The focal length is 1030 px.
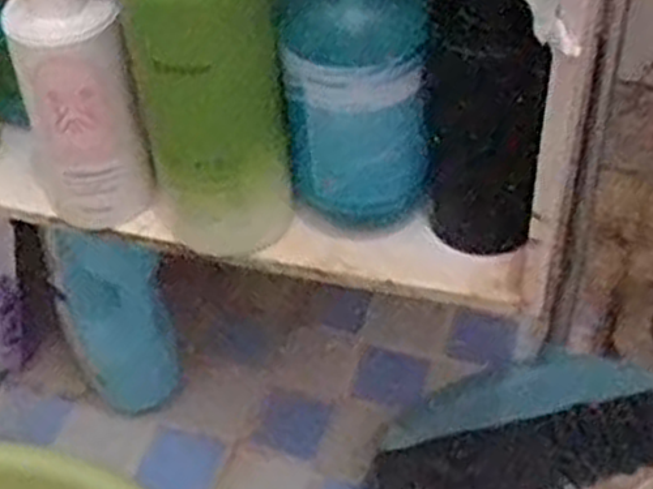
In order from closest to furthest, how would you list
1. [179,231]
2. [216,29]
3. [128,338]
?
[216,29], [179,231], [128,338]

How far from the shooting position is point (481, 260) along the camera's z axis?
0.63 metres

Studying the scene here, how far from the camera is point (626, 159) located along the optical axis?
109.3cm

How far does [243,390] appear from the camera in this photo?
0.96m

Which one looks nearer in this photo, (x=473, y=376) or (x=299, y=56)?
(x=299, y=56)

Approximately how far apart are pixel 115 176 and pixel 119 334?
0.33 meters

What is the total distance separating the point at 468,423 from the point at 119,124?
1.575ft

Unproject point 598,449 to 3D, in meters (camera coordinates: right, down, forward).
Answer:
(0.242, 0.181, 0.946)

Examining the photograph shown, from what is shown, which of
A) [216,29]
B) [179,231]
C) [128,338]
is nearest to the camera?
[216,29]

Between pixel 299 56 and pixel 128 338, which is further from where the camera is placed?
pixel 128 338

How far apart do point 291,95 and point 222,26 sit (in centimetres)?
5.7

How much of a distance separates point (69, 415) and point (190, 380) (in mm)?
121

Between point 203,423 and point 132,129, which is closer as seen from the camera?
point 132,129

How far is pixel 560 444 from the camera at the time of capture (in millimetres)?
943

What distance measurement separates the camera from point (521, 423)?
3.068 ft

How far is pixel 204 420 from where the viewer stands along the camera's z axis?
0.95 m

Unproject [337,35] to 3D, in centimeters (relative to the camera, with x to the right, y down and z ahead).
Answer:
(0.6, -11.5, 56.0)

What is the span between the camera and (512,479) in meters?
0.94

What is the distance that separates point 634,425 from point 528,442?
98mm

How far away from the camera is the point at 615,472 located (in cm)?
94.8

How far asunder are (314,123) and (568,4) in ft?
0.56

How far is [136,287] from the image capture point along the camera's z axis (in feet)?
3.01

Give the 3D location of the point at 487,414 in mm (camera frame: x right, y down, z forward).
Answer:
(143, 150, 940)
